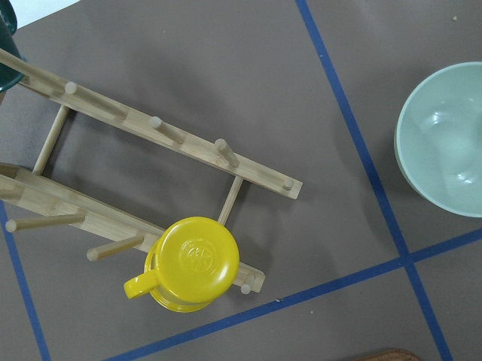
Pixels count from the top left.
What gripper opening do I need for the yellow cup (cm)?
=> roughly 6.4cm
